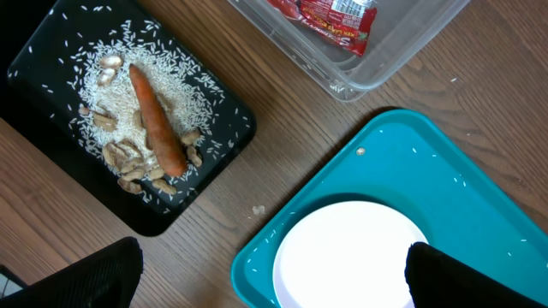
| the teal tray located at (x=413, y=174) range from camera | 32cm |
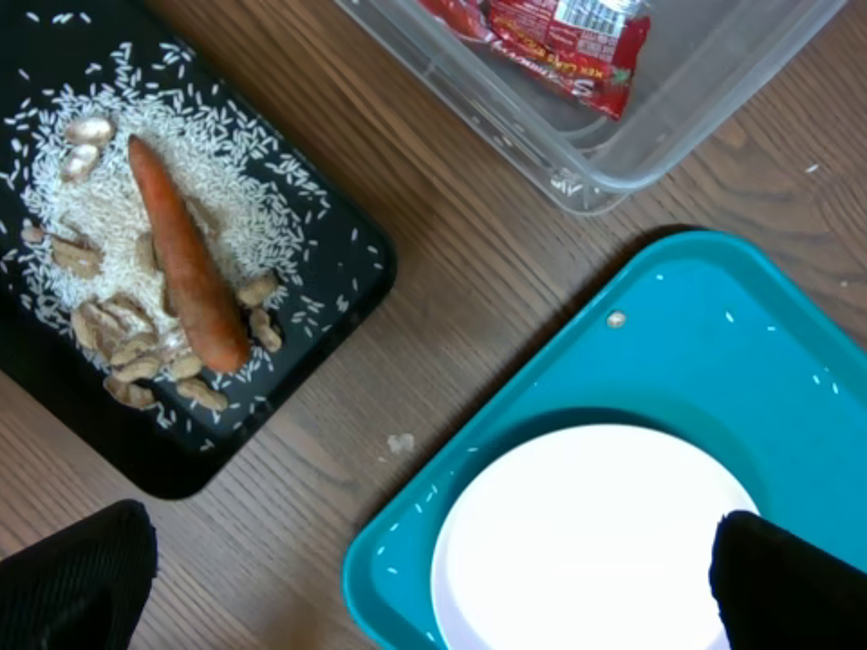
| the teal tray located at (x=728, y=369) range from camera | 32cm |
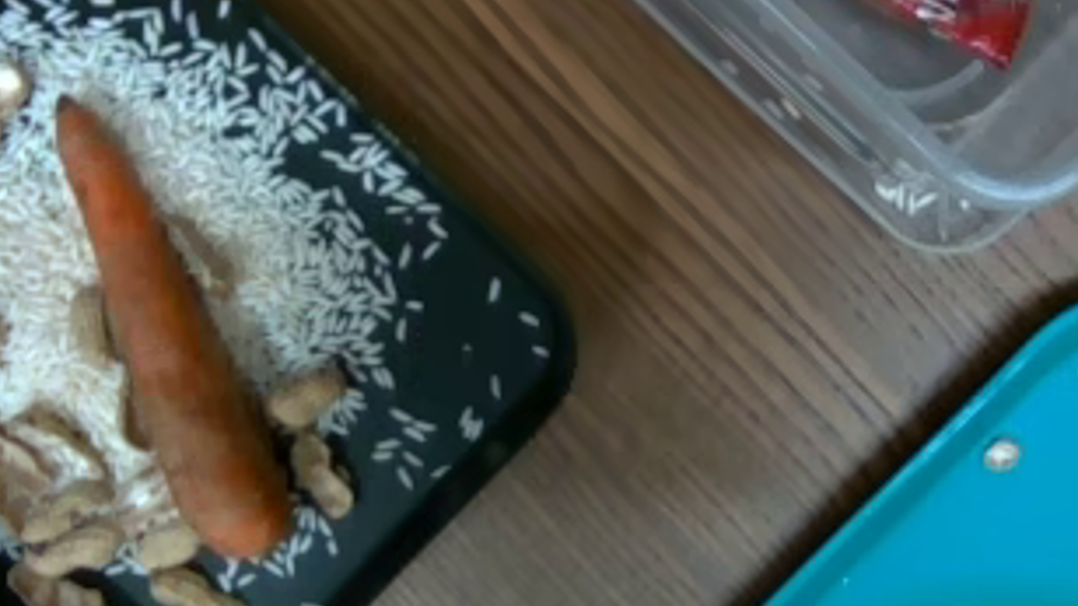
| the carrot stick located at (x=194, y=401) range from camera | 30cm |
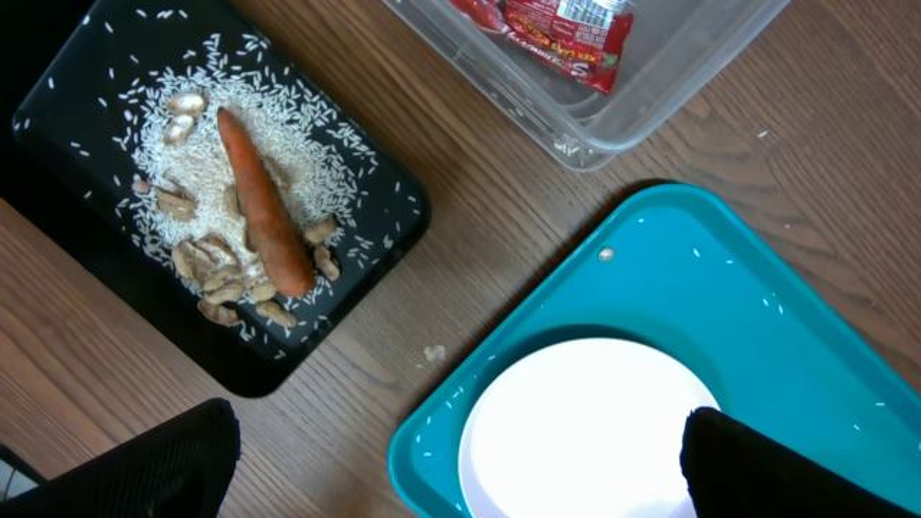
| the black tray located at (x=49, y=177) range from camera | 32cm |
